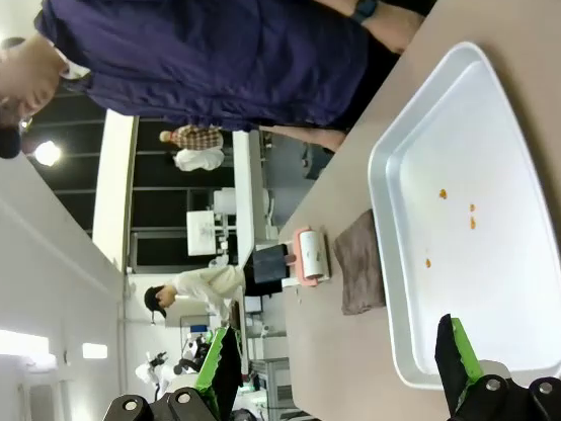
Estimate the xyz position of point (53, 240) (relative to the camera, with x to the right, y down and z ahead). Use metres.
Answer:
(-2.327, 0.291, 3.289)

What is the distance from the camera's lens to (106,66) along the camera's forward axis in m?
0.572

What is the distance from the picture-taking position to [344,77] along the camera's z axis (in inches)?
25.11

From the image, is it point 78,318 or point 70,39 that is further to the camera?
point 78,318

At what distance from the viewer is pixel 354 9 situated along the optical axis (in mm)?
546

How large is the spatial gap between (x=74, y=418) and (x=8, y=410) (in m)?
1.298

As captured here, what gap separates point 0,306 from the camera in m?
2.121

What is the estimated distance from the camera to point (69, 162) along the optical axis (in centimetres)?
521.4

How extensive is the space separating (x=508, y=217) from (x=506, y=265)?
0.155 ft

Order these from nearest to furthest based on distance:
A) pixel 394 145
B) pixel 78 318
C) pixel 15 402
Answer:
1. pixel 394 145
2. pixel 15 402
3. pixel 78 318

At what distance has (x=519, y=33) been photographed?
271 mm

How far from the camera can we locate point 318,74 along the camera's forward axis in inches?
24.65

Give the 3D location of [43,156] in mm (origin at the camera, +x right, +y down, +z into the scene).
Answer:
(-3290, -786, 4377)

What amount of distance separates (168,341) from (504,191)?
6.104 meters

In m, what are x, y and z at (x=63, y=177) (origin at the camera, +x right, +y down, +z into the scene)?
(-3.440, -0.552, 5.167)

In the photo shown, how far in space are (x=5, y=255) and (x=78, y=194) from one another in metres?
3.205

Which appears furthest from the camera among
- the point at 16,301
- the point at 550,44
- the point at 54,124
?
the point at 54,124

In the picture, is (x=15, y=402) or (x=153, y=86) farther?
(x=15, y=402)

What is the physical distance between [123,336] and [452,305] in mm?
6054

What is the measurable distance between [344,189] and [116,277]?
571.9 cm

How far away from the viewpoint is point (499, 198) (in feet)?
1.069

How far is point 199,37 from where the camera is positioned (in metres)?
0.534

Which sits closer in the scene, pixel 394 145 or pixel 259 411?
pixel 394 145
